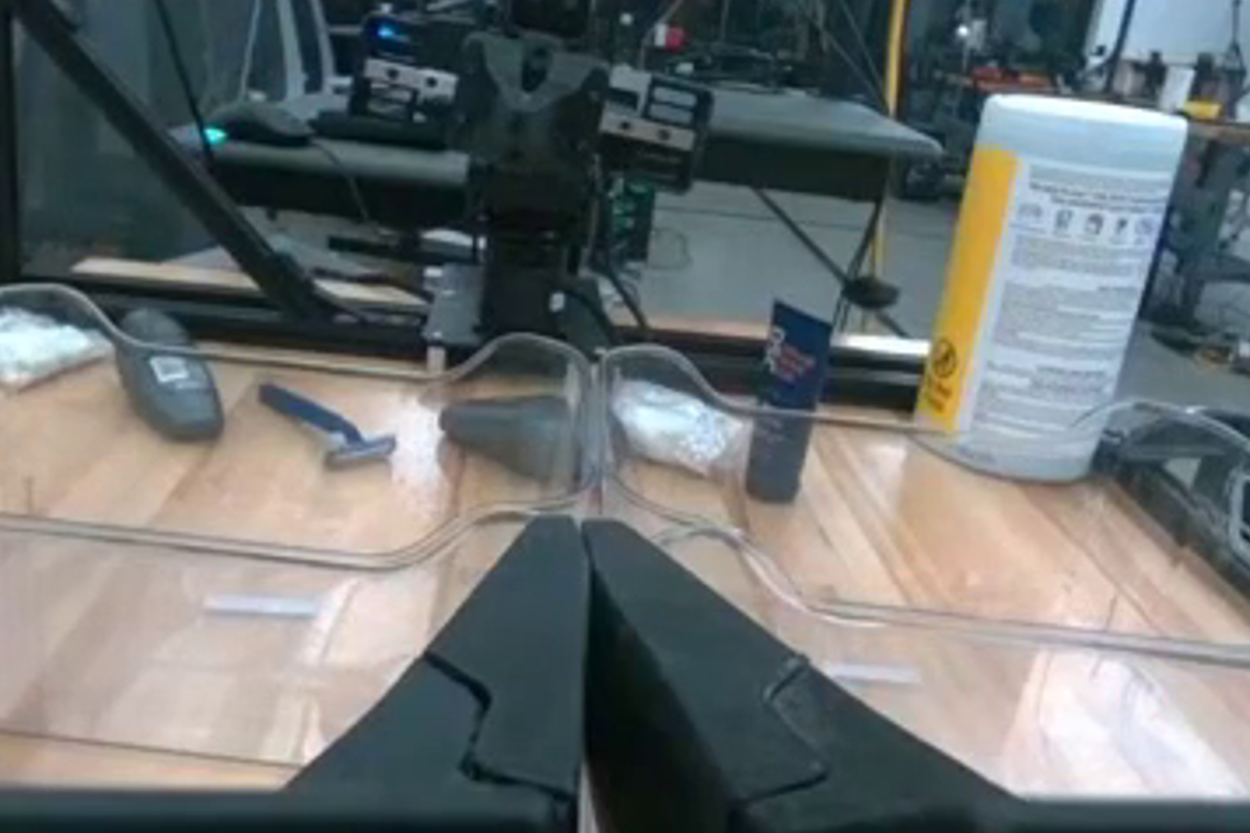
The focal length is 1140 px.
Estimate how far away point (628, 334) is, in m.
0.818
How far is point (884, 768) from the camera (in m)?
0.061
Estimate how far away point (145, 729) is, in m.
0.371
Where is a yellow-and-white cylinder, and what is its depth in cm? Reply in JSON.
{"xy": [1059, 292], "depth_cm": 63.2}
